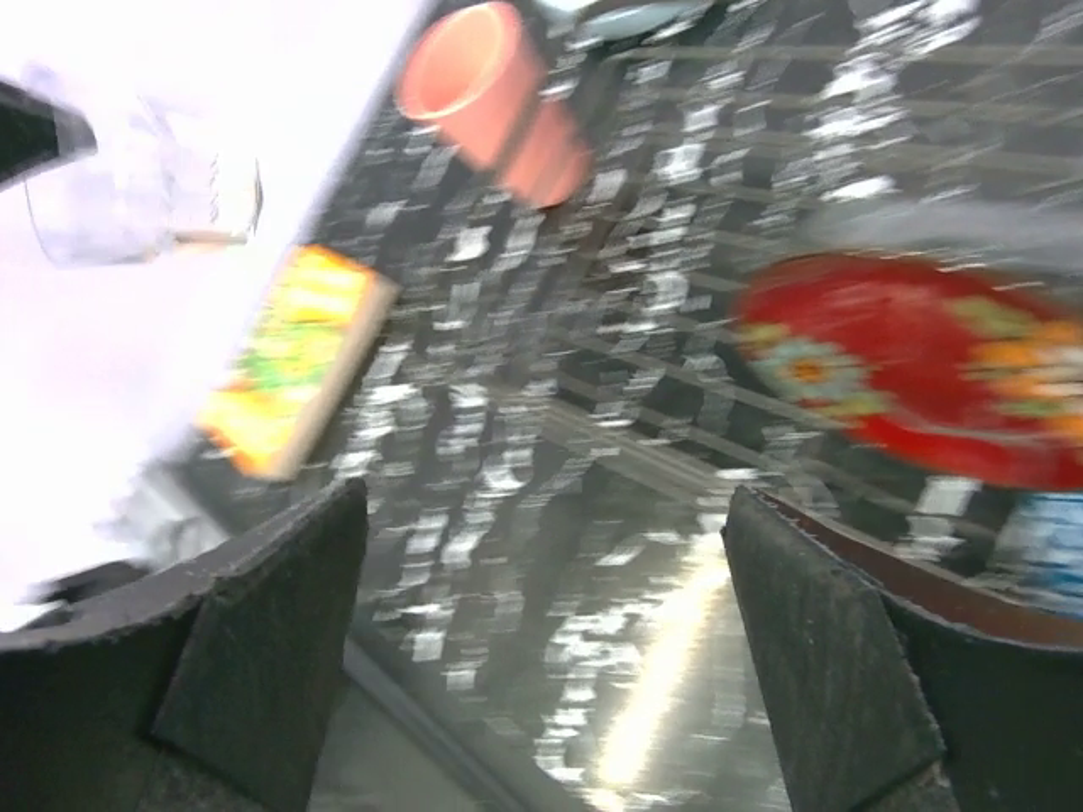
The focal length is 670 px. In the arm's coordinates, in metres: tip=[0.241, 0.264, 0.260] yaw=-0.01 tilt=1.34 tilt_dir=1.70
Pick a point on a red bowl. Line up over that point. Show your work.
Red bowl: pixel (911, 351)
Spot straight below the gripper: (785, 619)
Gap right in the picture ≈ 0.084 m
Gap up in the picture ≈ 0.089 m
Picture right, in the arm's axes = (cos(yaw), sin(yaw)) = (cos(-0.01), sin(-0.01)) = (1.000, -0.010)
Picture up, in the arm's axes = (-sin(yaw), cos(yaw)) = (0.010, 1.000)
Move = gap right * picture right + gap up * picture up = 0.084 * (1.000, -0.010) + 0.089 * (0.010, 1.000) = (0.085, 0.088) m
Target = tip + move = (0.241, 0.264) + (0.085, 0.088) = (0.326, 0.352) m
Distance to move = sqrt(0.085^2 + 0.088^2) = 0.122 m
Lined up already (within 0.02 m)? 0.122 >= 0.02, so no
